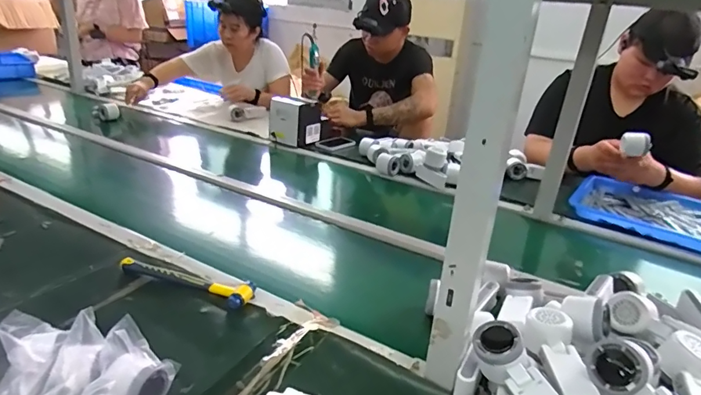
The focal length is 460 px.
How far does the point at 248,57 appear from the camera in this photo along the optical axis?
2.08 m

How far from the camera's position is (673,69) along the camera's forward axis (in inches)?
50.51

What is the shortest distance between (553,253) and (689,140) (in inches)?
27.19

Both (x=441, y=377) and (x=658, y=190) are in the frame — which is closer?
(x=441, y=377)

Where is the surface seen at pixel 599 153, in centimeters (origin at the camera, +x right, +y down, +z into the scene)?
(67.5, -11.9, 123.3)

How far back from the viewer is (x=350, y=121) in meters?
1.67

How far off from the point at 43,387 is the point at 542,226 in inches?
40.94

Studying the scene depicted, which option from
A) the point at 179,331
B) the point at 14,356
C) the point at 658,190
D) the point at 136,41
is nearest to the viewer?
the point at 14,356

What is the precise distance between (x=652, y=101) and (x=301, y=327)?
139.1 cm

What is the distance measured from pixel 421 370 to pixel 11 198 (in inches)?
38.45

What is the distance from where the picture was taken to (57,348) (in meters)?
0.54

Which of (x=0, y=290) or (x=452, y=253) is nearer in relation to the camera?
(x=452, y=253)

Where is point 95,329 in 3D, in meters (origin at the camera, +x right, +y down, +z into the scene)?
(-0.311, 0.160, 0.555)

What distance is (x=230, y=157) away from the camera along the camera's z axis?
2.17m

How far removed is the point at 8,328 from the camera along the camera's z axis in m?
0.54

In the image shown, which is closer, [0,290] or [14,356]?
[14,356]

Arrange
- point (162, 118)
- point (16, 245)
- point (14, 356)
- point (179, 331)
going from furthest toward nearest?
1. point (162, 118)
2. point (16, 245)
3. point (179, 331)
4. point (14, 356)

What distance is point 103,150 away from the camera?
1.43 meters

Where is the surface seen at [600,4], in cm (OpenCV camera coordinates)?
(51.0, -39.1, 92.7)

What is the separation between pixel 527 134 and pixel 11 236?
152.5cm

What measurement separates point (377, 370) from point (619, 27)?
139.7cm

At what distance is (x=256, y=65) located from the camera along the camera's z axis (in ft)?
6.57

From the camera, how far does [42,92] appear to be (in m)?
2.19
